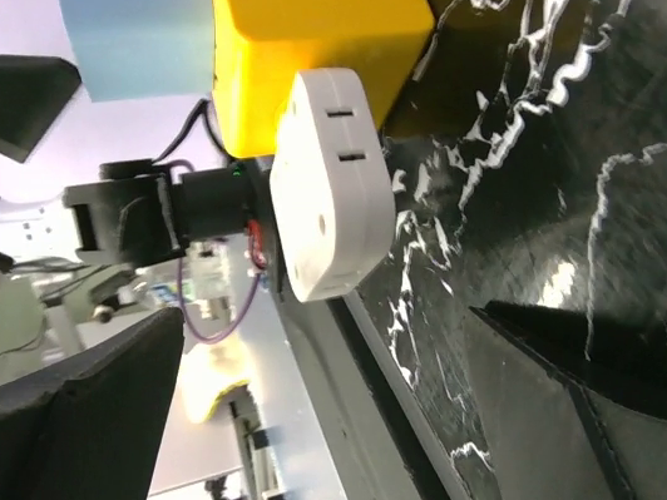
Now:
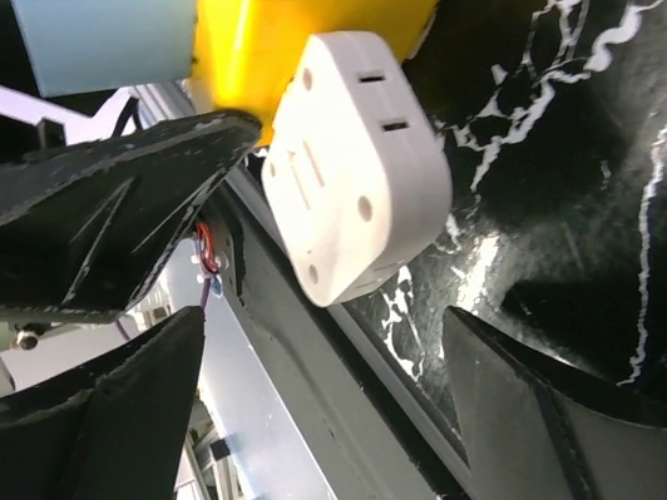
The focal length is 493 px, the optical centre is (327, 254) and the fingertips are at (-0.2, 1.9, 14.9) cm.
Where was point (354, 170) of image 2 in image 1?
[316, 191]
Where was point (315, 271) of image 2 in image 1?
[297, 271]
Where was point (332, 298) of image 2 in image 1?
[306, 296]
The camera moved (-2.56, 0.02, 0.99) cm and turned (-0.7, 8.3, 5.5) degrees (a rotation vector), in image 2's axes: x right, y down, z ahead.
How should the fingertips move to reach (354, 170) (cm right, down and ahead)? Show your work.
Match in image 1: (316, 191)
Lens distortion: small
With the camera's turn undone = (316, 191) rotated by (0.7, -8.3, -5.5) degrees = (237, 189)
Shift in x = 237 - 354 = -117 px
Pixels from centre = 237 - 327 = -90 px
Depth = (focal length * move right - pixels from centre * move ahead) / shift = (493 * (-2.56) - (-90) * 0.99) / (-117) = (-1262.08 - (-89.1)) / (-117) = -1172.98 / (-117) = 10.0 cm
Right of the camera = (x - centre x) * depth / focal length = (354 - 327) * 10.0 / 493 = 0.5 cm
Down from the camera = (y - centre y) * depth / focal length = (170 - 254) * 10.0 / 493 = -1.7 cm
From the fingertips = (right, down, depth) - fingertips = (0.5, -1.7, 10.0) - (-0.2, 1.9, 14.9) = (0.7, -3.6, -4.9) cm
Between the fingers? no
